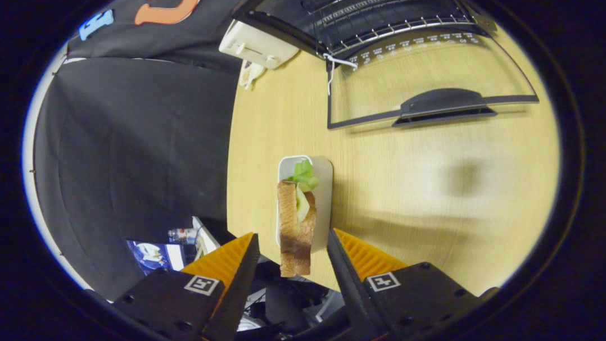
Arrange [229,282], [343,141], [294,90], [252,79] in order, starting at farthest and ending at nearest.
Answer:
[252,79]
[294,90]
[343,141]
[229,282]

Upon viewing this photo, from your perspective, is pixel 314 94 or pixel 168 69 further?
pixel 168 69

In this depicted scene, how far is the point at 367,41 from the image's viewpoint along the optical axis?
0.176 metres

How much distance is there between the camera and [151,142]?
0.635 meters

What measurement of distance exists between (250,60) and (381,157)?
1.124ft

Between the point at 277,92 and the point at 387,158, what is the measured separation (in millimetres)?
302

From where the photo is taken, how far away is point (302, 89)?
320 millimetres

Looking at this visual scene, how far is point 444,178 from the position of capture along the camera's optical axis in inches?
5.98

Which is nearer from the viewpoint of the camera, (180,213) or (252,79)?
(252,79)

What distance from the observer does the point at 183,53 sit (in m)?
0.484

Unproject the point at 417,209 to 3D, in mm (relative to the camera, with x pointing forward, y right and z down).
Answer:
(169, 130, 51)

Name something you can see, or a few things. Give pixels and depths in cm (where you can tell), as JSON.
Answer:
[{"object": "sandwich", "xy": [296, 221]}, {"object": "bench", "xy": [434, 193], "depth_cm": 15.8}, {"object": "small white tray", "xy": [323, 182], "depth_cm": 24.0}]

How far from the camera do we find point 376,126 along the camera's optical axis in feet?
0.719

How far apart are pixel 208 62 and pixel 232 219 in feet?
2.544

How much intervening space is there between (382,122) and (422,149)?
6.8 centimetres

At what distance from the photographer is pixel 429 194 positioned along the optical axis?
0.531 ft

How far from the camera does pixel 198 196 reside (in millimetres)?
893

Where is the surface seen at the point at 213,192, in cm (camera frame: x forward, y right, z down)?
(94.2, -51.1, 15.4)
